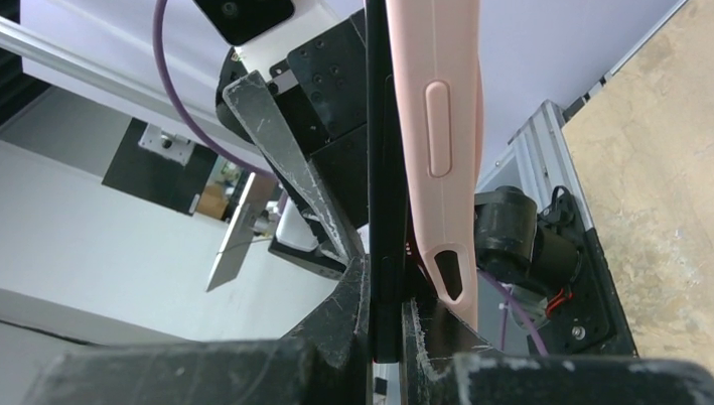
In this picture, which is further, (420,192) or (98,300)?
(98,300)

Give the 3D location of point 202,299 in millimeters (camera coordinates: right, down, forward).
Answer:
(-917, 584, 2680)

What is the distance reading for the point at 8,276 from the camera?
232.8 centimetres

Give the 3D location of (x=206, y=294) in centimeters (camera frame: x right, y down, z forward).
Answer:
(-90.1, 55.8, 270.4)

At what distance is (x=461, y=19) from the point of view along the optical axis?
0.065 meters

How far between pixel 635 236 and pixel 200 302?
2.604 meters

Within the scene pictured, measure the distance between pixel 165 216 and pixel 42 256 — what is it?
66.9 centimetres

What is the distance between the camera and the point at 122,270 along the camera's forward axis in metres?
2.572

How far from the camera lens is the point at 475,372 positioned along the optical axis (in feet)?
0.109

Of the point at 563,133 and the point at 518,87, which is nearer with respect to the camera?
the point at 563,133

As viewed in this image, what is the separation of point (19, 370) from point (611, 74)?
2.841 m

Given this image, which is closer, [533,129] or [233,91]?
[233,91]

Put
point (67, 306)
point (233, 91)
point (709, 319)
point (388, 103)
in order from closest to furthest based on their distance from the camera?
point (388, 103) < point (233, 91) < point (709, 319) < point (67, 306)

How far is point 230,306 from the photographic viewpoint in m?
2.722

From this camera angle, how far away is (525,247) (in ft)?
1.370

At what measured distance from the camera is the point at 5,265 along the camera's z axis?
235.0cm

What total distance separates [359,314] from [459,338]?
0.89 inches

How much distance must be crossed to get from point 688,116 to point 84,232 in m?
2.908

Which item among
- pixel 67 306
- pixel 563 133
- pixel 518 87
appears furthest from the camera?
pixel 67 306

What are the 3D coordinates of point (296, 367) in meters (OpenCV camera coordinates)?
(-0.005, 0.013, 0.035)

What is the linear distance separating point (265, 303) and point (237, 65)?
2.688 metres

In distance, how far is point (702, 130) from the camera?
1.299ft

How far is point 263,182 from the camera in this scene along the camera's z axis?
125.2 cm
